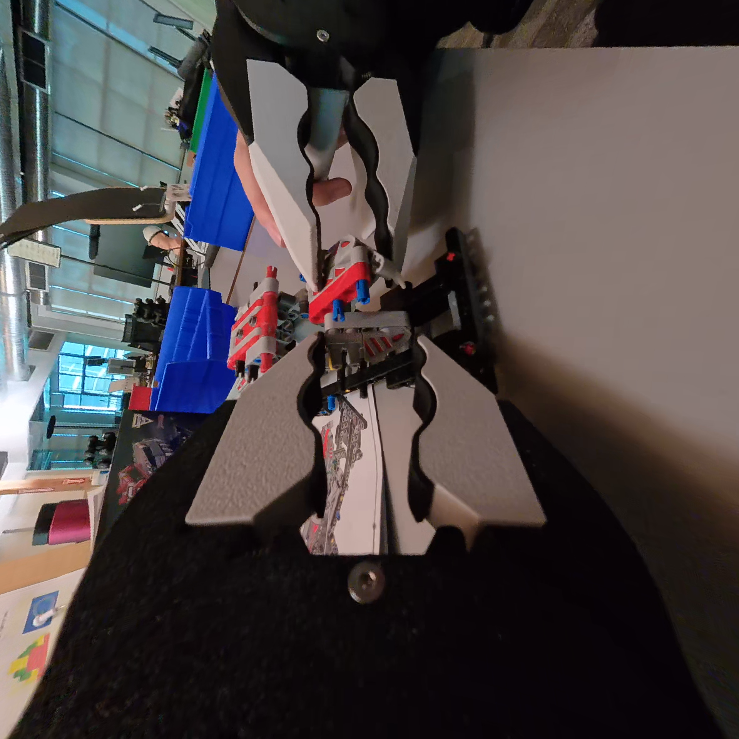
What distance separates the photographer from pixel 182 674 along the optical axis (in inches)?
1.61

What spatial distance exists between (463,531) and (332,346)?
9.3 centimetres

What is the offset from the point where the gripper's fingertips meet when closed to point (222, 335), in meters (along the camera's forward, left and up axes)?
(0.365, 0.245, 0.042)

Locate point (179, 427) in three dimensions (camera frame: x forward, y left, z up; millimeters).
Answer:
(412, 253, -77)

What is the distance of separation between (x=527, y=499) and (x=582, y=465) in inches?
2.42

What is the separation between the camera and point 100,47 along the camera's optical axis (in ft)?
15.635

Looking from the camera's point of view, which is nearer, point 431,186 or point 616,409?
point 616,409

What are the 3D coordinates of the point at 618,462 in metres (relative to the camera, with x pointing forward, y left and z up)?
(0.103, -0.083, -0.031)

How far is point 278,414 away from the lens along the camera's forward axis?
8.9cm

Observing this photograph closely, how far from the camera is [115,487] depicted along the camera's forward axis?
31.2 centimetres

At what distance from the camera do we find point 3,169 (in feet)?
13.575

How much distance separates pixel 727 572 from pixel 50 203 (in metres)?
1.581

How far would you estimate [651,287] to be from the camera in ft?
0.338

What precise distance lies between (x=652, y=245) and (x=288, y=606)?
0.145 meters

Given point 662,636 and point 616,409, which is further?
point 616,409

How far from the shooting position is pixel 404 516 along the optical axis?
0.576 feet

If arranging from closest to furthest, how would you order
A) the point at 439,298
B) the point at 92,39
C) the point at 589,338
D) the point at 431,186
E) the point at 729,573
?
the point at 729,573
the point at 589,338
the point at 439,298
the point at 431,186
the point at 92,39

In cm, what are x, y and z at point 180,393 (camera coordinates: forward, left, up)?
(48.2, 29.4, -3.7)

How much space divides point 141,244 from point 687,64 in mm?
5332

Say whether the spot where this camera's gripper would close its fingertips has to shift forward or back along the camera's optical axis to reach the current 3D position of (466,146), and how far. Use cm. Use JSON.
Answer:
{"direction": "forward", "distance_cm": 2.6}

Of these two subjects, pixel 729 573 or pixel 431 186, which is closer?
pixel 729 573

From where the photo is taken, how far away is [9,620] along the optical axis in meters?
0.315

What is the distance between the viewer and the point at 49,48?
169.80 inches

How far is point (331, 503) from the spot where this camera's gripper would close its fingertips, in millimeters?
142

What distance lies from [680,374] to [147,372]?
19.549 feet

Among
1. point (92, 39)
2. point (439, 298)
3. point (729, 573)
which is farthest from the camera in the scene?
point (92, 39)

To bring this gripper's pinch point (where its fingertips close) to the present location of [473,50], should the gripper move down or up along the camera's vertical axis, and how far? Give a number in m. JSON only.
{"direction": "up", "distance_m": 0.177}
